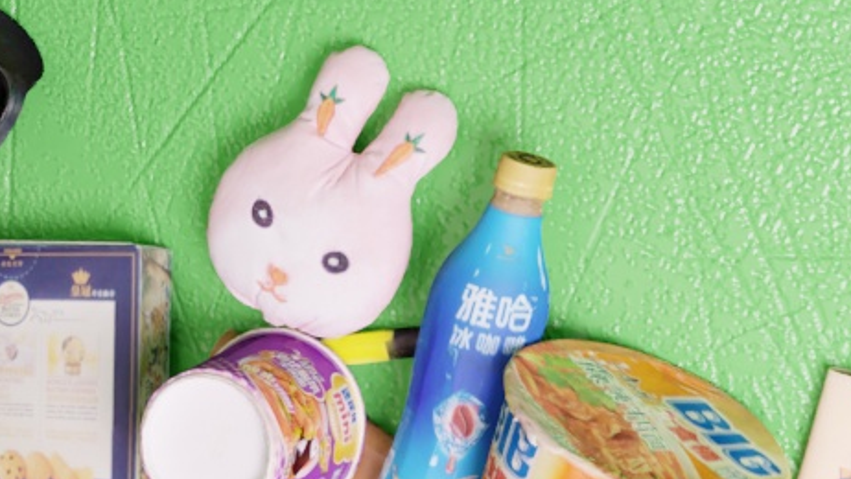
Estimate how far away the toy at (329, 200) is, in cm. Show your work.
Endpoints: (419, 89), (270, 325)
True size ~ 15.5 cm
Size in pixels = sqrt((419 - 270)**2 + (325 - 89)**2) = 279 px
Focal length ~ 1690 px
Depth = focal length * true size / size in pixels = 1690 * 15.5 / 279 = 93.9 cm
